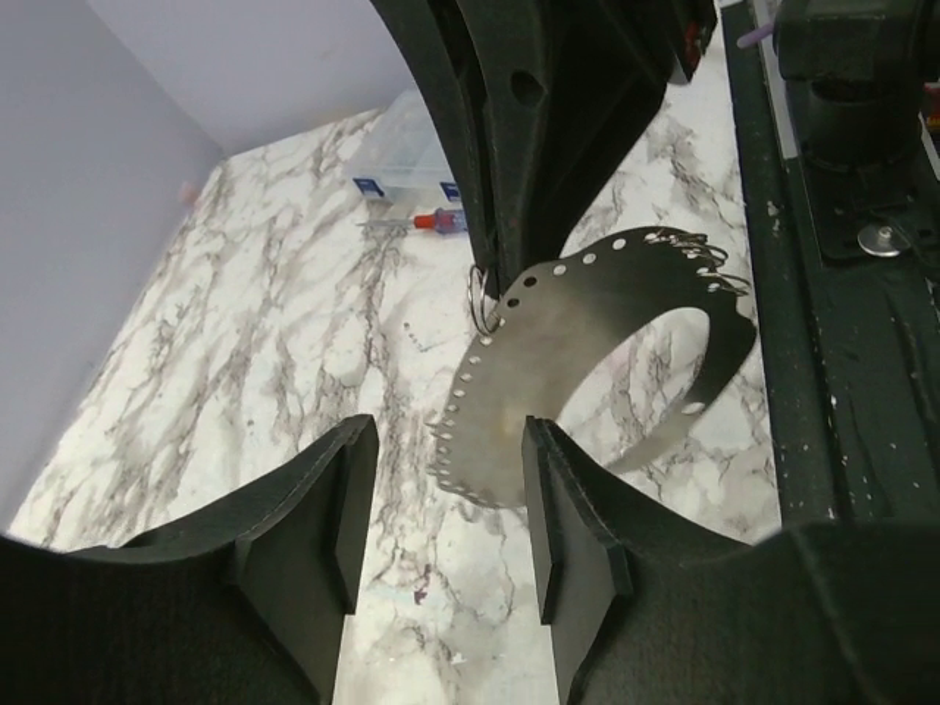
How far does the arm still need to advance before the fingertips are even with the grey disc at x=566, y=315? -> 0.048 m from the fingertips.
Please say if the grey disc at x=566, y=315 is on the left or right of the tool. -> Right!
